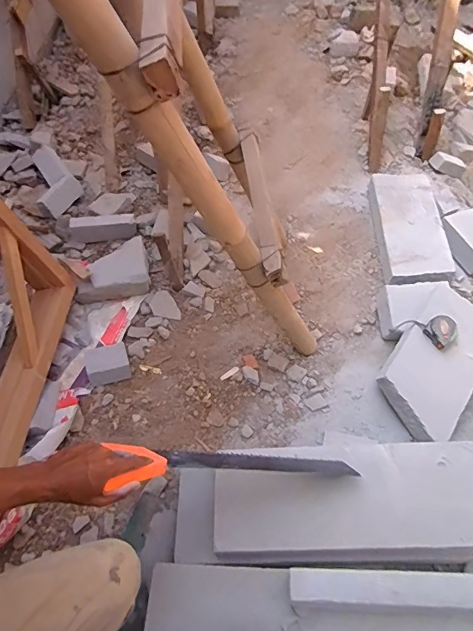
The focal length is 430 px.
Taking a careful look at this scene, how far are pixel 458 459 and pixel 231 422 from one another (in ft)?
1.78

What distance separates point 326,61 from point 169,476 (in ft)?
7.20

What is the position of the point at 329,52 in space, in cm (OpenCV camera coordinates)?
(49.6, -140.5, 232.0)

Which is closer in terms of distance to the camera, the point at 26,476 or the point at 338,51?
the point at 26,476

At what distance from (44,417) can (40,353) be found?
16.6cm

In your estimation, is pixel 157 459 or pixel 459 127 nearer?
pixel 157 459

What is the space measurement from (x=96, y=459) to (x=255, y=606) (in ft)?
1.36

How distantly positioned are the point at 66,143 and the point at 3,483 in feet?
5.59

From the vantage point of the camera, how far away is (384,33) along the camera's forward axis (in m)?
1.61

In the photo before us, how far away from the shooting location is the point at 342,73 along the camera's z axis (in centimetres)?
220.7

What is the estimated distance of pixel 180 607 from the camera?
797 millimetres

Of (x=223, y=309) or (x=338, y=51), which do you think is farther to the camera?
(x=338, y=51)

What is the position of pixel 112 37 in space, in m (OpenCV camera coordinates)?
(-0.146, -0.330, 0.515)

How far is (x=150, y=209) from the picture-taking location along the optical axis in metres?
1.63

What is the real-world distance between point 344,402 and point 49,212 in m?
1.23

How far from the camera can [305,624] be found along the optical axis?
75.3 cm

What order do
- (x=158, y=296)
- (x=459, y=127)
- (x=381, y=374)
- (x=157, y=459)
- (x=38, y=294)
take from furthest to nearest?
(x=459, y=127), (x=158, y=296), (x=38, y=294), (x=381, y=374), (x=157, y=459)

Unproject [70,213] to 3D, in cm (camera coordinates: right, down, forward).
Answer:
(-60.5, -37.3, 158.5)

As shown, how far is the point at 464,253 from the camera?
1.45 metres

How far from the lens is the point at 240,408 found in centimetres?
118.0

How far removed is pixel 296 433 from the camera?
1148 millimetres

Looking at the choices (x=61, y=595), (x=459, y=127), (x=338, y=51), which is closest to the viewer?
(x=61, y=595)

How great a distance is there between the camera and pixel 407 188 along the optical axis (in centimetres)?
161.4
